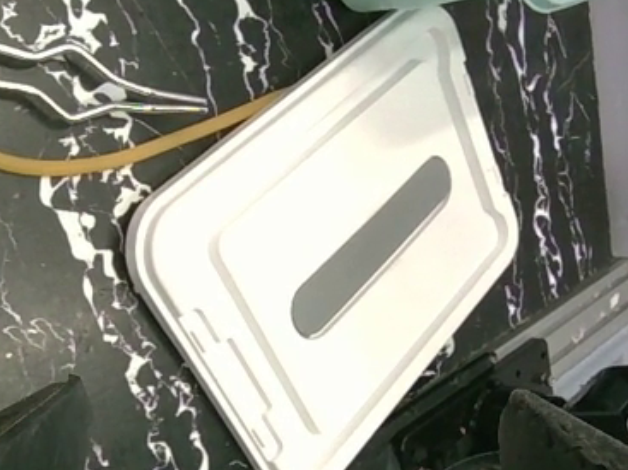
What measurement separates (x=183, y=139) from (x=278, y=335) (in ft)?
0.392

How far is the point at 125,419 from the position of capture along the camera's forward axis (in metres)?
0.371

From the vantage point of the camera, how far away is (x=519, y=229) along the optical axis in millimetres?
619

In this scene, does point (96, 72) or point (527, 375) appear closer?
point (96, 72)

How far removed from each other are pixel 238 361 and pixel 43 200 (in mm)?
133

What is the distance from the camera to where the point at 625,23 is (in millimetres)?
694

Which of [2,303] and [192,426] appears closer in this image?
[2,303]

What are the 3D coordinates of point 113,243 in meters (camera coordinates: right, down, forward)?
(-0.099, 0.005, 0.367)

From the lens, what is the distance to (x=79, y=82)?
0.355m

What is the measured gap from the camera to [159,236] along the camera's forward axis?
362 mm

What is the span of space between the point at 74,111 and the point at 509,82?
0.370 metres

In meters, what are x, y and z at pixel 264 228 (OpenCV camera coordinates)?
(-0.027, -0.003, 0.410)

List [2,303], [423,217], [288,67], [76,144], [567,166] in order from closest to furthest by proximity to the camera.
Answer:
[2,303] → [76,144] → [288,67] → [423,217] → [567,166]

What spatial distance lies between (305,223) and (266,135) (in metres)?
0.055

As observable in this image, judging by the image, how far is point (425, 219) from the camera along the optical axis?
504 mm

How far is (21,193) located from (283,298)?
152 mm

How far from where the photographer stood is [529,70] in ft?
2.042

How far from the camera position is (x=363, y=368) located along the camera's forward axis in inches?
18.32

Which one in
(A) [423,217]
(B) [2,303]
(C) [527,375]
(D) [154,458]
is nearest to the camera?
(B) [2,303]

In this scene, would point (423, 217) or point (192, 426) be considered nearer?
point (192, 426)

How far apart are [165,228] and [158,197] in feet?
0.053

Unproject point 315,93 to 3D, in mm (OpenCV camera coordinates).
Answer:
(1, -80, 434)

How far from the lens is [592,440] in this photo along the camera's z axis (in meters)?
0.106
